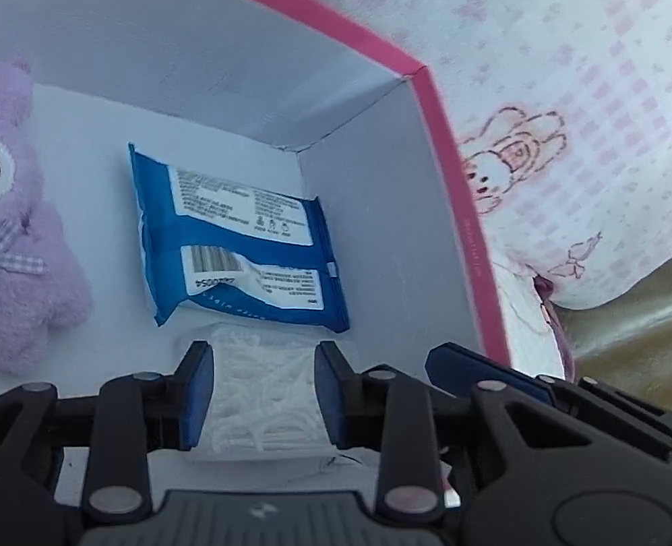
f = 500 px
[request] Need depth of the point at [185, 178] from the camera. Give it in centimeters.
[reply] Approximately 22.4 cm.
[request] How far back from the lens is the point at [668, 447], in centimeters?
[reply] 13.8 cm or so.
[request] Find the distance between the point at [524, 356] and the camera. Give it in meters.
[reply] It's roughly 0.461 m from the lens.
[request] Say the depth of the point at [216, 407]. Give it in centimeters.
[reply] Approximately 20.2 cm.
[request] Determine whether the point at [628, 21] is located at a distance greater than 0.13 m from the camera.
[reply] yes
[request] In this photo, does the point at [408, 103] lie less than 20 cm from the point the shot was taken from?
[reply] no
